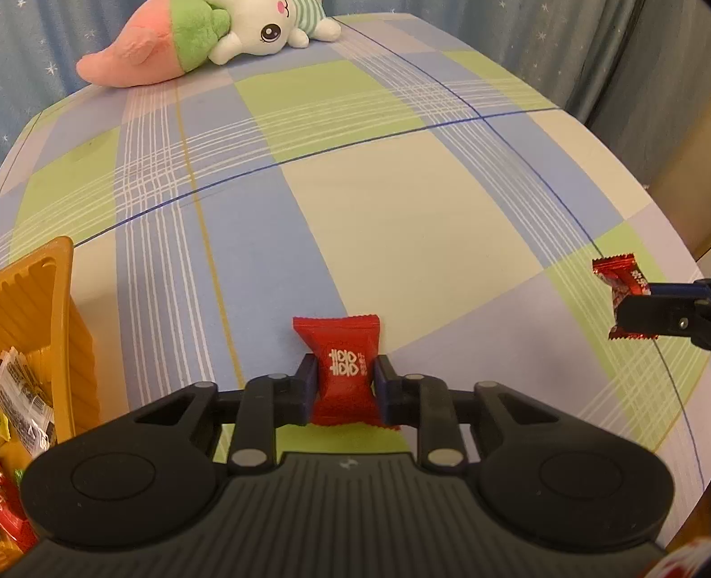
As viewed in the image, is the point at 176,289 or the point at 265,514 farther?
the point at 176,289

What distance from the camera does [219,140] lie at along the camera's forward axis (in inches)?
10.62

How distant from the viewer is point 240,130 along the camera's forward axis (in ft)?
0.910

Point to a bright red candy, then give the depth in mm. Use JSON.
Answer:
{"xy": [345, 355], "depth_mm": 151}

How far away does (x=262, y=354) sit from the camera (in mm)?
182

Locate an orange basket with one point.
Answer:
(55,311)

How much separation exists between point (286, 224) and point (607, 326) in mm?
250

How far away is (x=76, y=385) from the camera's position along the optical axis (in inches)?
4.87

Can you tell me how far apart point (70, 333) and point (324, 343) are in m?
0.141

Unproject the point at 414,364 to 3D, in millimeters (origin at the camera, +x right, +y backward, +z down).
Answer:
(33, -184, 42)

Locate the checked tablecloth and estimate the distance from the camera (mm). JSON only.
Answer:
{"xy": [402, 211], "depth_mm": 237}

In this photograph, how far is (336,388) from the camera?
5.59 inches

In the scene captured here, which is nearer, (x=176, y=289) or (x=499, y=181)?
(x=176, y=289)

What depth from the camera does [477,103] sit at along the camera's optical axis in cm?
32.2

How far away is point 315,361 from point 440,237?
0.432 feet

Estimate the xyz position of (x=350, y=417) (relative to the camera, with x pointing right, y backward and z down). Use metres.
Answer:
(-0.002, -0.144, 0.058)

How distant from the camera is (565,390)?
0.578ft

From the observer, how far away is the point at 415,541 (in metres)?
0.040

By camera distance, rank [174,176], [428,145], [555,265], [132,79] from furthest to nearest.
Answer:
[132,79] > [428,145] > [174,176] > [555,265]

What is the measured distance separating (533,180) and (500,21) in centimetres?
70.0
